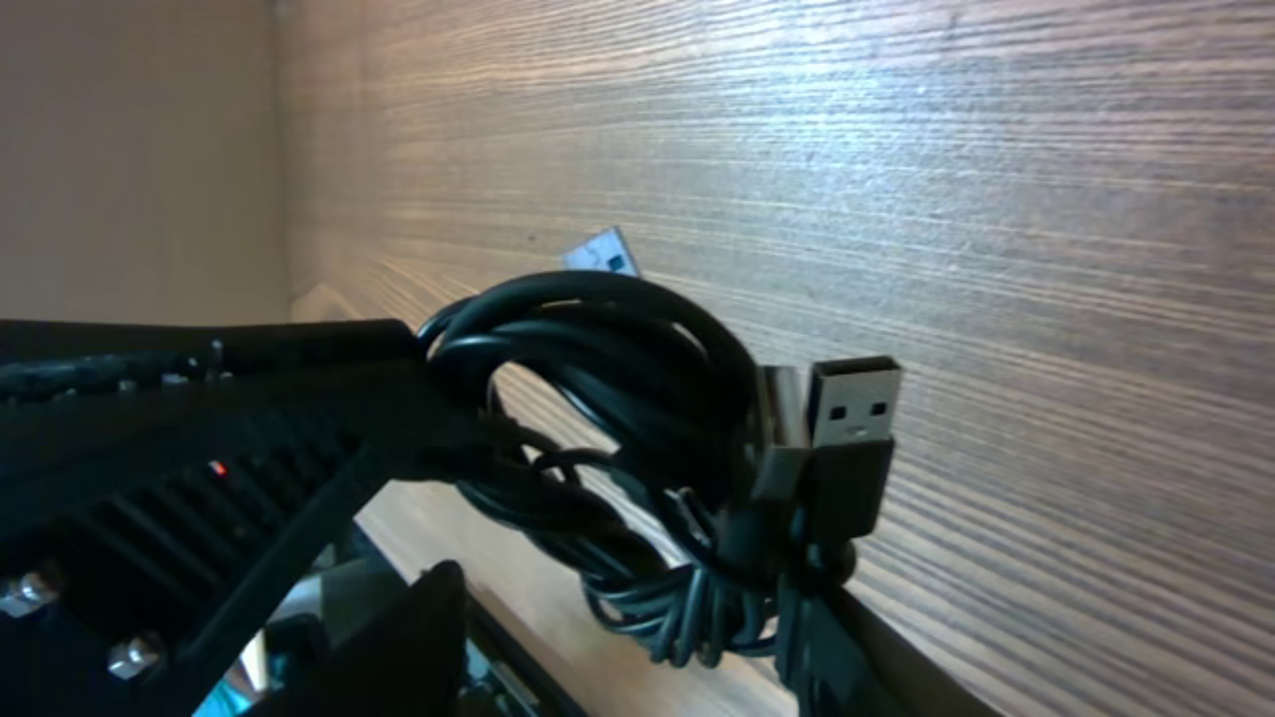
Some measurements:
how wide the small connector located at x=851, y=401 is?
0.012 m
